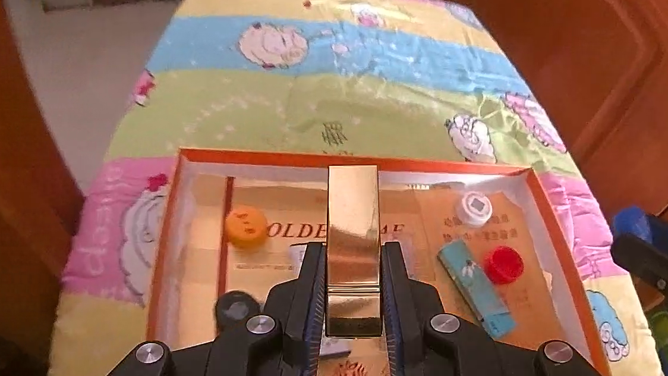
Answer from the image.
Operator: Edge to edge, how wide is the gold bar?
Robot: About 1.7 cm, judging by the image.
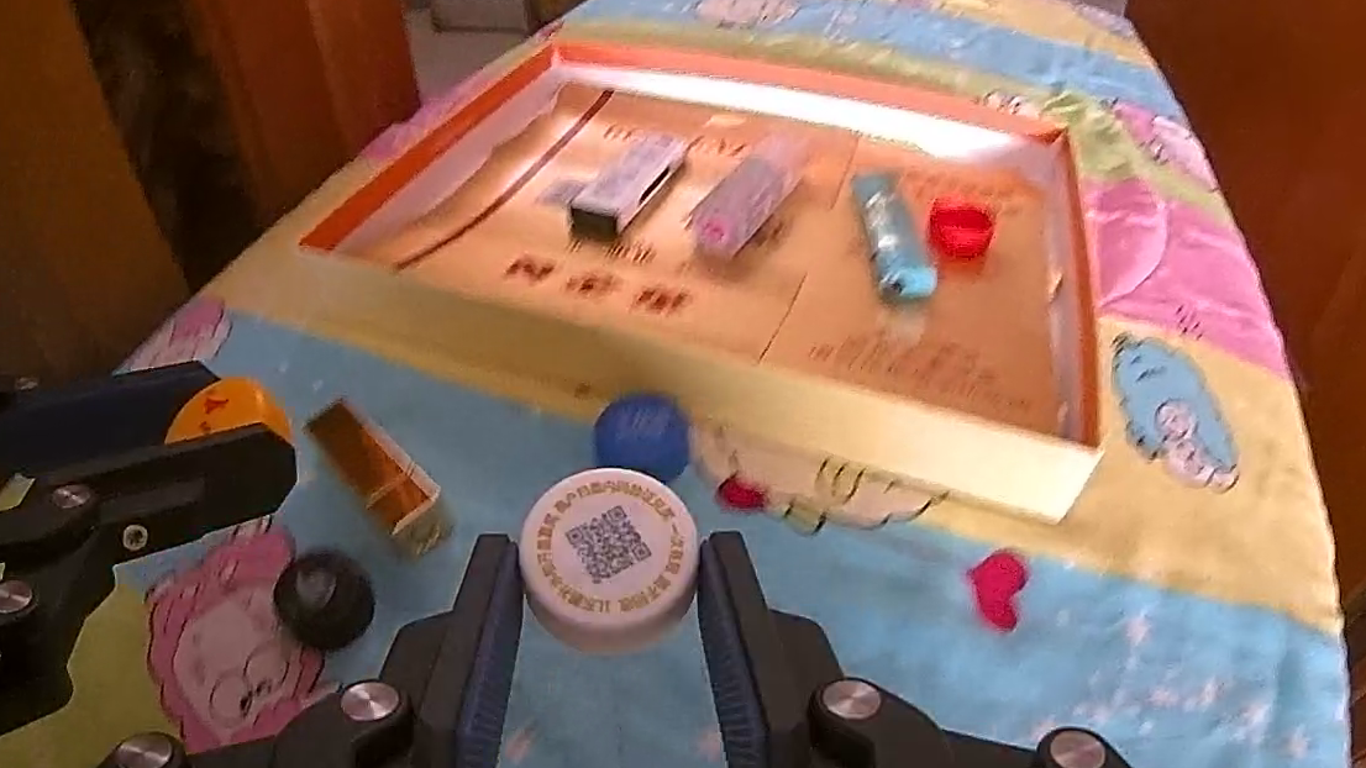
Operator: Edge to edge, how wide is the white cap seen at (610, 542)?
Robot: About 2.8 cm, judging by the image.
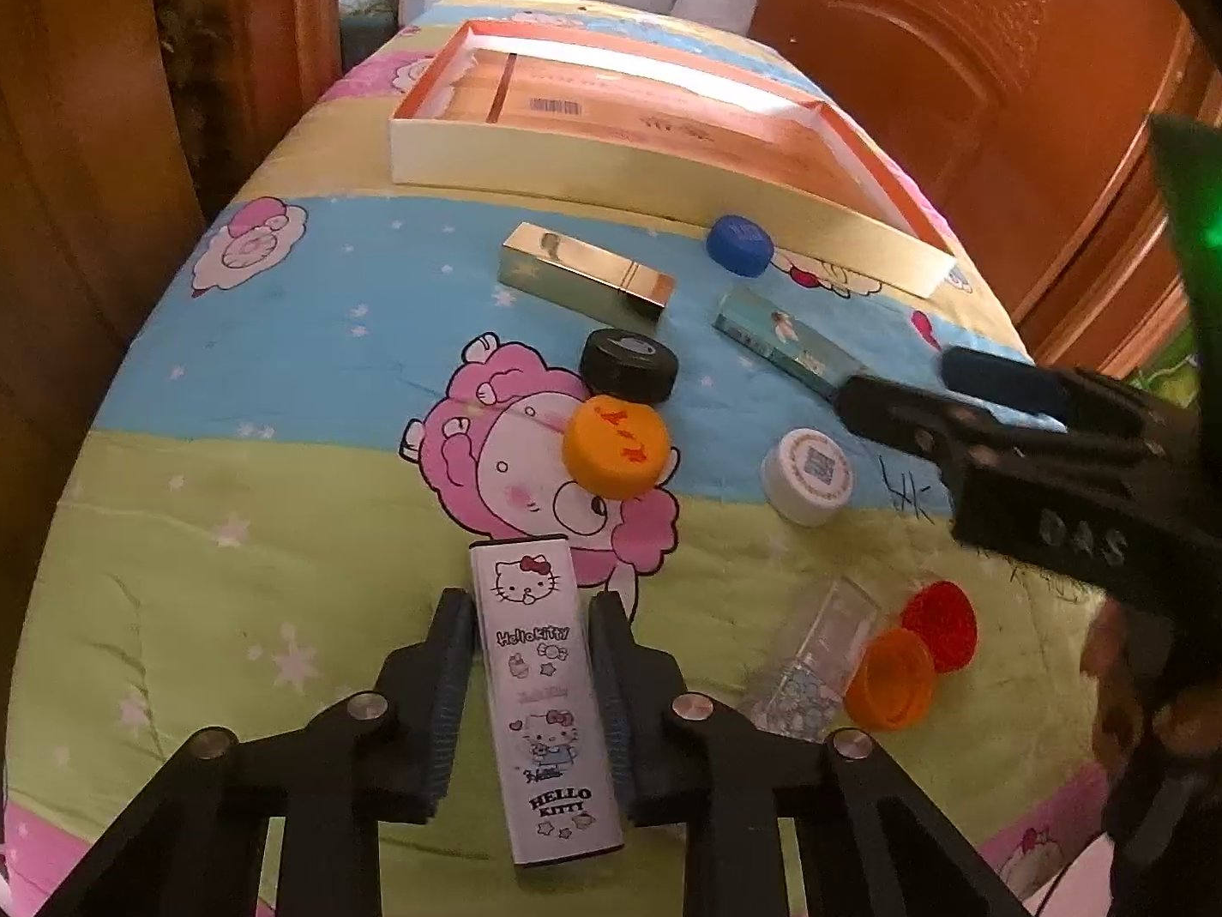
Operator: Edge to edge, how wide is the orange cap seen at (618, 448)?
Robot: About 2.9 cm, judging by the image.
